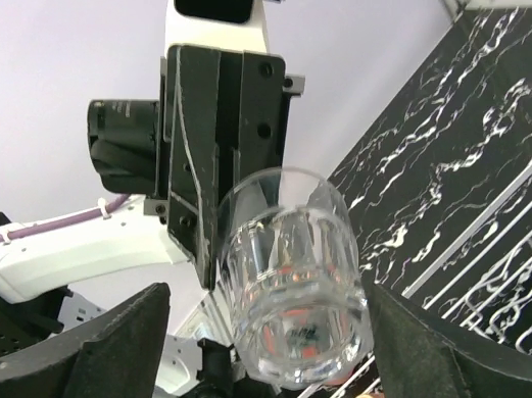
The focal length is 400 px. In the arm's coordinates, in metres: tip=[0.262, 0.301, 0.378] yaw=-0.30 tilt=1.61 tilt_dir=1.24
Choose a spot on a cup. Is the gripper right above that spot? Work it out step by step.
Cup: pixel (292, 292)
Spot straight below the gripper: (265, 293)
Error right in the image ≈ 0.017 m
Error up in the image ≈ -0.010 m
Image right, in the arm's axes = (cos(yaw), sin(yaw)) = (cos(-0.30), sin(-0.30)) = (0.955, -0.296)
Image up, in the arm's axes = (-sin(yaw), cos(yaw)) = (0.296, 0.955)
Move = error right × image right + error up × image up = 0.017 × (0.955, -0.296) + (-0.010) × (0.296, 0.955) = (0.013, -0.015) m
New position = tip + move = (0.262, 0.301) + (0.013, -0.015) = (0.275, 0.286) m
Distance to move = √(0.013² + (-0.015)²) = 0.01985 m
Lined up (within 0.02 m)? 0.01985 < 0.02, so yes
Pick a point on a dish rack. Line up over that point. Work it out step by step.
Dish rack: pixel (513, 285)
Spot straight below the gripper: (265, 293)
Error right in the image ≈ 0.036 m
Error up in the image ≈ 0.180 m
Image right, in the arm's axes = (cos(yaw), sin(yaw)) = (cos(-0.30), sin(-0.30)) = (0.955, -0.296)
Image up, in the arm's axes = (-sin(yaw), cos(yaw)) = (0.296, 0.955)
Move = error right × image right + error up × image up = 0.036 × (0.955, -0.296) + 0.180 × (0.296, 0.955) = (0.088, 0.161) m
New position = tip + move = (0.262, 0.301) + (0.088, 0.161) = (0.350, 0.462) m
Distance to move = √(0.088² + 0.161²) = 0.183 m
Lined up to begin with (within 0.02 m)? 0.183 ≥ 0.02, so no
